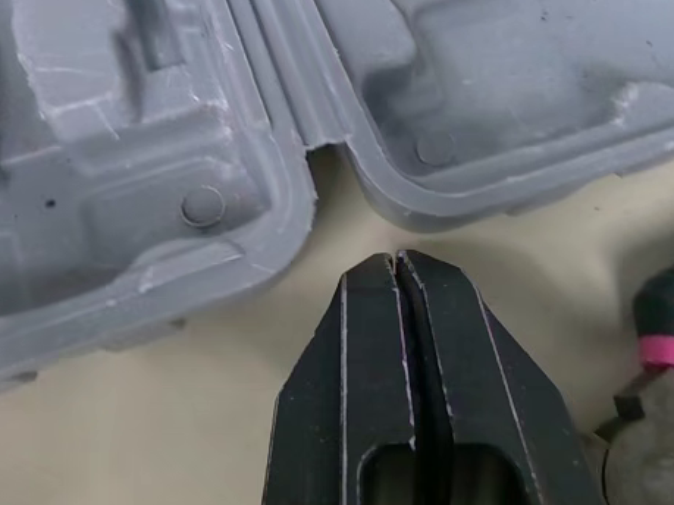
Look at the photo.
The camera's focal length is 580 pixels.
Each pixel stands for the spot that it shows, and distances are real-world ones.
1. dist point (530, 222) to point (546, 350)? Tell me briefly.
Roughly 0.025 m.
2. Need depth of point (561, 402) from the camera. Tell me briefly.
That's 0.063 m.
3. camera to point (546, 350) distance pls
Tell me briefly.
It's 0.108 m away.
